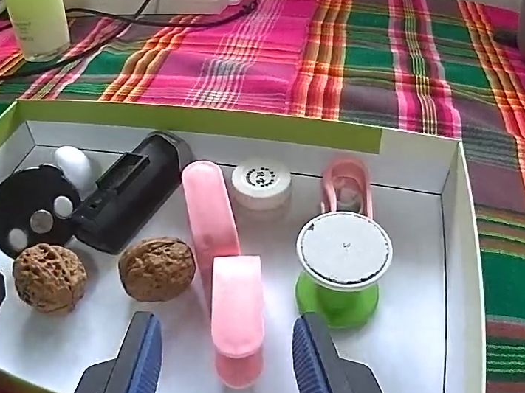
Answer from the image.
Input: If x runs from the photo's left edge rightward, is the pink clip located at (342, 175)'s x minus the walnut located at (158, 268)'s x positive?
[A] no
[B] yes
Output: B
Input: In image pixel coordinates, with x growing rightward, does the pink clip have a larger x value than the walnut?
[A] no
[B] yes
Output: B
